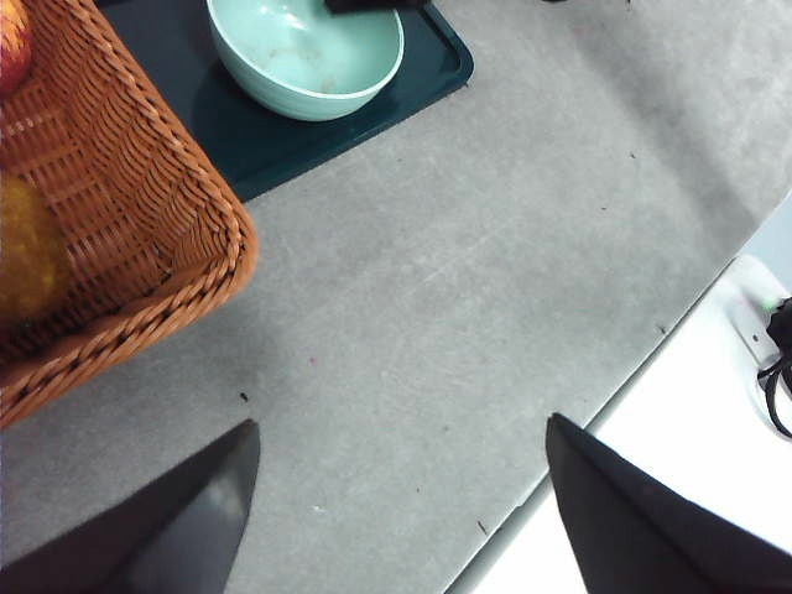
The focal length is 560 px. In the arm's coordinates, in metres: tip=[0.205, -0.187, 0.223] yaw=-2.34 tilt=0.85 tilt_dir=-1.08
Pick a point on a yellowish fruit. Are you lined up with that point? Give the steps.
Yellowish fruit: pixel (22, 254)
Going straight down, the gripper lands at: (283, 511)
Gap right in the image ~ -0.127 m
Gap up in the image ~ 0.095 m
Image right, in the arm's axes = (cos(yaw), sin(yaw)) = (cos(-2.34), sin(-2.34)) = (-0.696, -0.718)
Image up, in the arm's axes = (-sin(yaw), cos(yaw)) = (0.718, -0.696)
Move = gap right * image right + gap up * image up = -0.127 * (-0.696, -0.718) + 0.095 * (0.718, -0.696) = (0.157, 0.025) m
Target = tip + move = (0.205, -0.187) + (0.157, 0.025) = (0.362, -0.162) m
Length of the move = sqrt(0.157**2 + 0.025**2) = 0.159 m
Lined up (within 0.02 m)? 0.159 >= 0.02, so no
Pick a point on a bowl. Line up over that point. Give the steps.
Bowl: pixel (303, 63)
Going straight down, the gripper lands at: (283, 511)
Gap right in the image ~ -0.014 m (as if seen from straight overhead; perspective puts the point's pixel right of the landing spot)
Gap up in the image ~ 0.290 m
Image right, in the arm's axes = (cos(yaw), sin(yaw)) = (cos(-2.34), sin(-2.34)) = (-0.696, -0.718)
Image up, in the arm's axes = (-sin(yaw), cos(yaw)) = (0.718, -0.696)
Move = gap right * image right + gap up * image up = -0.014 * (-0.696, -0.718) + 0.290 * (0.718, -0.696) = (0.218, -0.192) m
Target = tip + move = (0.205, -0.187) + (0.218, -0.192) = (0.423, -0.379) m
Length of the move = sqrt(0.218**2 + (-0.192)**2) = 0.290 m
Lined up before moving (within 0.02 m)? 0.290 >= 0.02, so no
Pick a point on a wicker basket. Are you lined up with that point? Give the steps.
Wicker basket: pixel (136, 209)
Going straight down, the gripper lands at: (283, 511)
Gap right in the image ~ -0.095 m
Gap up in the image ~ 0.149 m
Image right, in the arm's axes = (cos(yaw), sin(yaw)) = (cos(-2.34), sin(-2.34)) = (-0.696, -0.718)
Image up, in the arm's axes = (-sin(yaw), cos(yaw)) = (0.718, -0.696)
Move = gap right * image right + gap up * image up = -0.095 * (-0.696, -0.718) + 0.149 * (0.718, -0.696) = (0.173, -0.035) m
Target = tip + move = (0.205, -0.187) + (0.173, -0.035) = (0.378, -0.222) m
Length of the move = sqrt(0.173**2 + (-0.035)**2) = 0.177 m
Lined up (within 0.02 m)? 0.177 >= 0.02, so no
